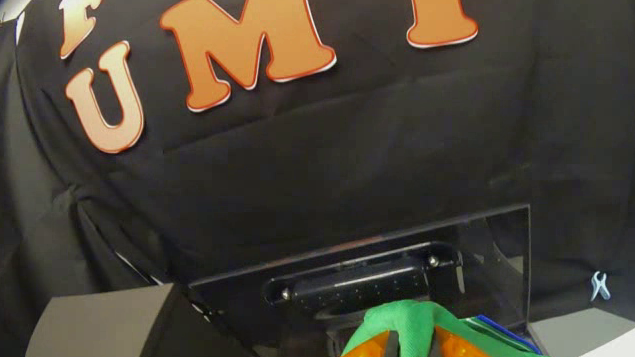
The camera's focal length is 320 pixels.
- d(the counter at pixel column 563, row 333, the spot at pixel column 573, row 313) (centimetres): 14.7
- direct distance the spot at pixel column 405, row 210–the washing machine at pixel column 364, row 283 (centimetres): 56.2
- the washing machine at pixel column 364, row 283 range from camera (centimetres): 34.2
- the counter at pixel column 563, row 333 range from camera (centimetres): 93.7
- real distance the spot at pixel column 378, row 32 to the spot at pixel column 601, row 3 (centimetres): 70.4
- depth reading for the spot at pixel column 573, row 313 (centimetres): 100.4
- the spot at pixel column 610, row 257 distance from lens (centimetres): 83.3
